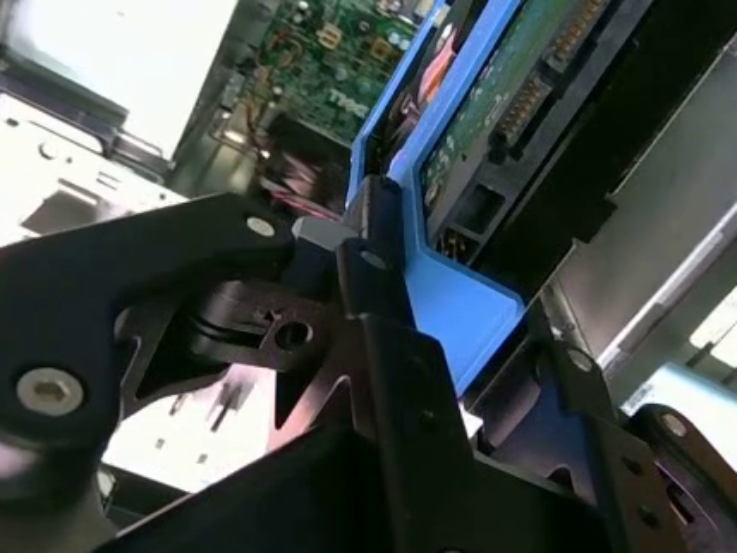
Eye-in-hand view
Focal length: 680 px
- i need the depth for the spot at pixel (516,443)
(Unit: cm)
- Approx. 12.0 centimetres.
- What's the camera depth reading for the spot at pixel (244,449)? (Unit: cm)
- Approx. 61.1 centimetres.
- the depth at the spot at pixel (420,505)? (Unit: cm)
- Approx. 7.0 centimetres.
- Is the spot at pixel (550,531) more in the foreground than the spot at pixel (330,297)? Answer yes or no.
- Yes.
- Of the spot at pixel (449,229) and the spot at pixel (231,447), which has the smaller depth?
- The spot at pixel (449,229).
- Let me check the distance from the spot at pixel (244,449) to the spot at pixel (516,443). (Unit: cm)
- Approx. 52.5 centimetres.
